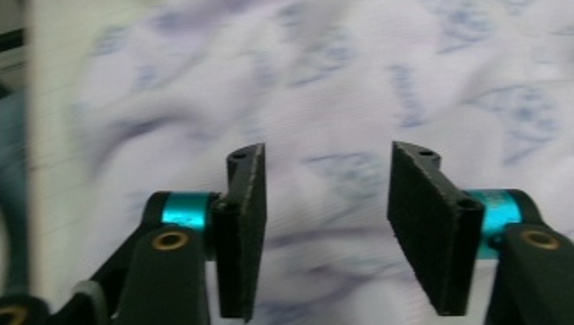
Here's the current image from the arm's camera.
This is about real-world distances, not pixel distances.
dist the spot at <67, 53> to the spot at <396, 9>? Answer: I get 21.2 centimeters.
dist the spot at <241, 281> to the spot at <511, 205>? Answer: I get 5.6 centimeters.
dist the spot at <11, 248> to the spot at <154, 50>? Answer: I get 17.4 centimeters.
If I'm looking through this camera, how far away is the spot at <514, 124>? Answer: 18.7 centimeters, roughly.
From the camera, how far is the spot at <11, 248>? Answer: Roughly 27.1 centimeters.
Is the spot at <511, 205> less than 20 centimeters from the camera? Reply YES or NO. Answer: YES
